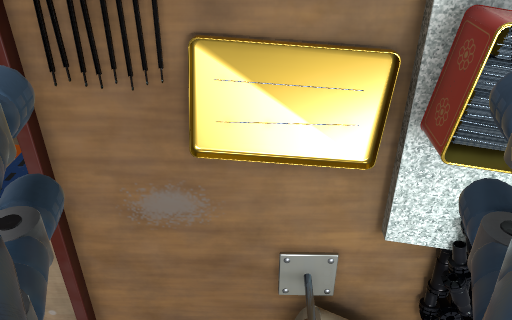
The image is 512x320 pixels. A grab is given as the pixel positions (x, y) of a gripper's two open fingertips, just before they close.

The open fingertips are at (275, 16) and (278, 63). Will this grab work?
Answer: Yes

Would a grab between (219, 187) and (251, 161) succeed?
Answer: No

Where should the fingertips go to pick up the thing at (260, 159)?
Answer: [[280, 168], [283, 147]]

